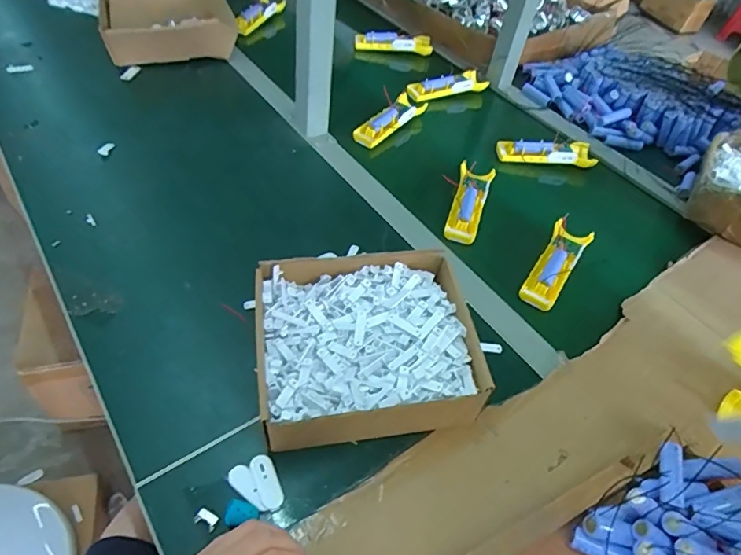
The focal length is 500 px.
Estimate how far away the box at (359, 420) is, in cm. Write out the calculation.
Edges: (255, 369), (489, 369)
Physical size ~ 24.2 cm
Size in the image = 489 - 255 = 234 px
Distance from the camera = focal length * physical size / size in the image = 500 * 24.2 / 234 = 51.7 cm
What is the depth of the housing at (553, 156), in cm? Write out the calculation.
Edges: (497, 158), (598, 160)
Physical size ~ 17.1 cm
Size in the image = sqrt((598 - 497)**2 + (160 - 158)**2) = 101 px
Distance from the camera = focal length * physical size / size in the image = 500 * 17.1 / 101 = 84.7 cm
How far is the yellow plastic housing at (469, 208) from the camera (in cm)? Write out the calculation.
Edges: (493, 168), (470, 244)
Physical size ~ 11.7 cm
Size in the image = sqrt((493 - 470)**2 + (244 - 168)**2) = 79 px
Distance from the camera = focal length * physical size / size in the image = 500 * 11.7 / 79 = 74.1 cm
